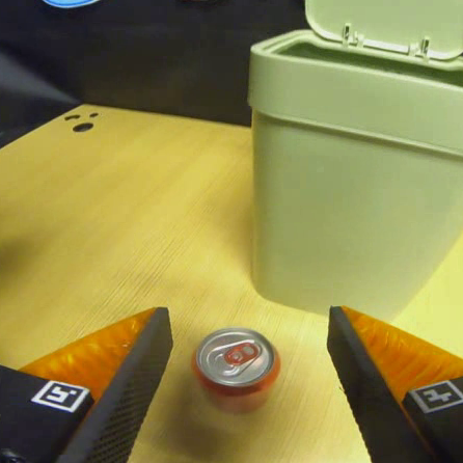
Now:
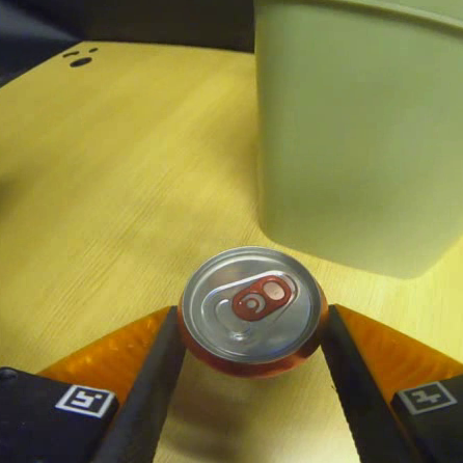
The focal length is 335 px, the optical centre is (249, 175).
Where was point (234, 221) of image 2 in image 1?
[231, 283]
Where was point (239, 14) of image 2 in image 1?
[233, 89]
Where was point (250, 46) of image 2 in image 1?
[242, 119]
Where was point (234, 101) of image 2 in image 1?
[228, 174]
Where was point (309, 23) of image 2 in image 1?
[295, 141]
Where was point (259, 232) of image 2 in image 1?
[253, 292]
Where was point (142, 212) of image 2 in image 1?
[151, 275]
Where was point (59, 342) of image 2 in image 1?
hidden
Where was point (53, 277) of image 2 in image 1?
[72, 329]
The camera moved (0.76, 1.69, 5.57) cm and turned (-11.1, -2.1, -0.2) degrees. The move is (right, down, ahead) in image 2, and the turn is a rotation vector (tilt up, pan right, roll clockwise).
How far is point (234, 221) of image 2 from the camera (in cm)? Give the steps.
Same point in image 1: (231, 283)
Lens distortion: too large to triangulate
Depth ≈ 31.1 cm
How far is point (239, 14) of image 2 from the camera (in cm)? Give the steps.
Same point in image 1: (233, 89)
Lens distortion: too large to triangulate
Depth ≈ 54.1 cm
